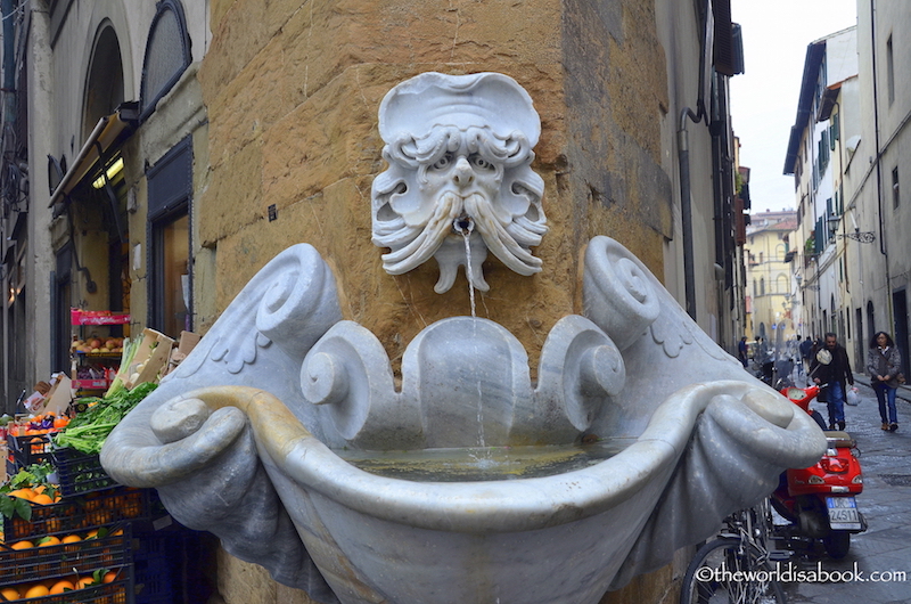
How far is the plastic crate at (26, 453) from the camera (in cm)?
372.1
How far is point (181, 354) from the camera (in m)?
3.719
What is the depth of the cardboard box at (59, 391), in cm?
525.2
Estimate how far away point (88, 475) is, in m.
3.113
